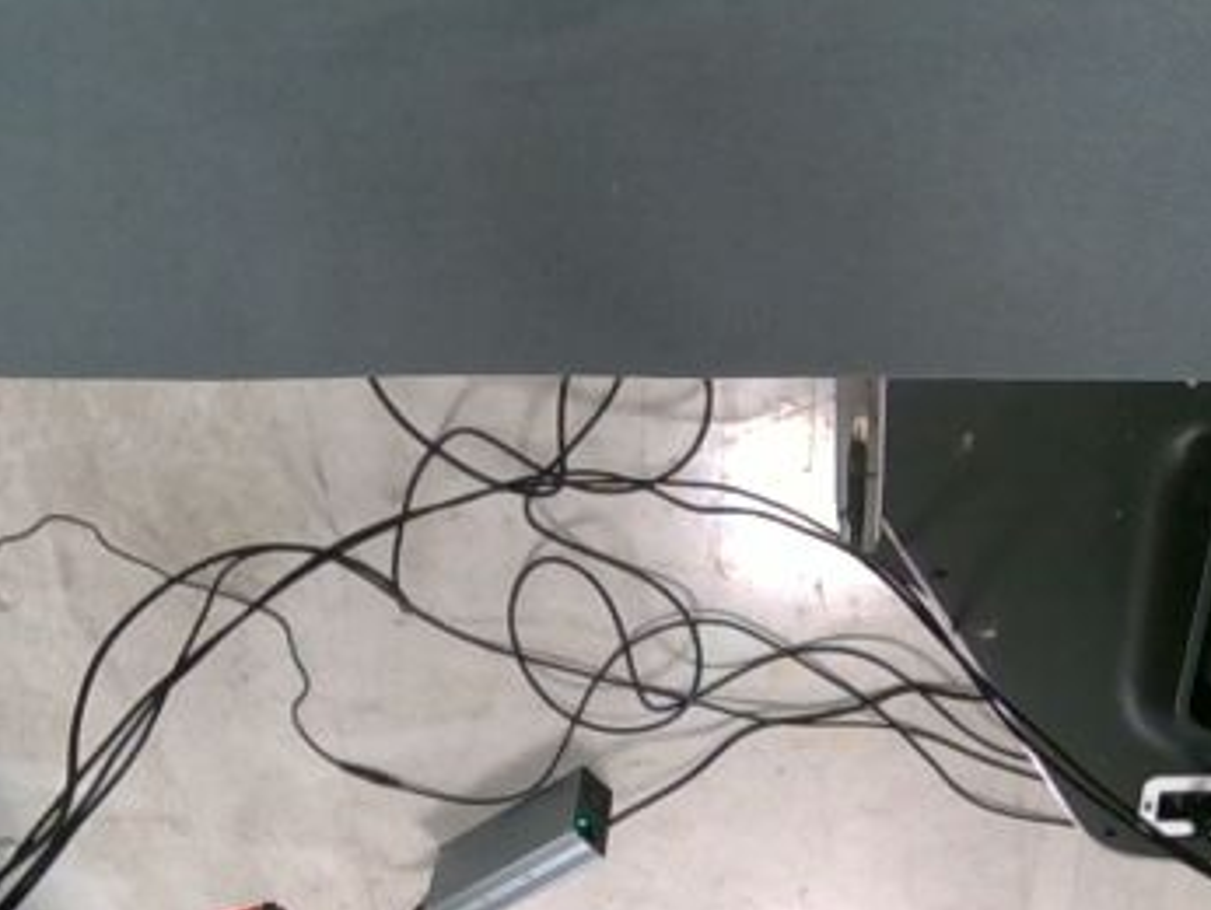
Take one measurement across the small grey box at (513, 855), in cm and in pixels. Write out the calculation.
Actual span ≈ 22.1 cm
Endpoints: (425, 905), (611, 800)
Apparent span = √((611 - 425)² + (905 - 800)²) = 214 px
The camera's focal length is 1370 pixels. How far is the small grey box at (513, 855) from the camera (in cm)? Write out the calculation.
Distance from the camera = focal length · actual span / apparent span = 1370 · 22.1 / 214 = 141.5 cm
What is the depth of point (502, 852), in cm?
140.1
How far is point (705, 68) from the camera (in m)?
0.192
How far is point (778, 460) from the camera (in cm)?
122.0
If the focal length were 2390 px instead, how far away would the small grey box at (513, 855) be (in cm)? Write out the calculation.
Distance from the camera = focal length · actual span / apparent span = 2390 · 22.1 / 214 = 246.8 cm
